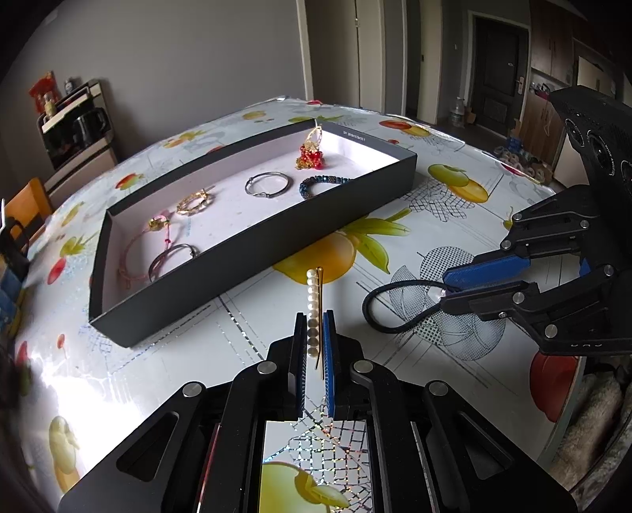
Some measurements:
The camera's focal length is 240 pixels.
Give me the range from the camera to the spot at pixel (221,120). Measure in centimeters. 51.4cm
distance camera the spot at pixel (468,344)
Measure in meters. 0.120m
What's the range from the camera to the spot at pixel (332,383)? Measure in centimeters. 7.4cm
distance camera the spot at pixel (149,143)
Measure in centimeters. 100.1cm
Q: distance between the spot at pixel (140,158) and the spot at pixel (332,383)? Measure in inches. 24.2in
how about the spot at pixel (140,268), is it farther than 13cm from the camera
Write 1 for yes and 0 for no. 1
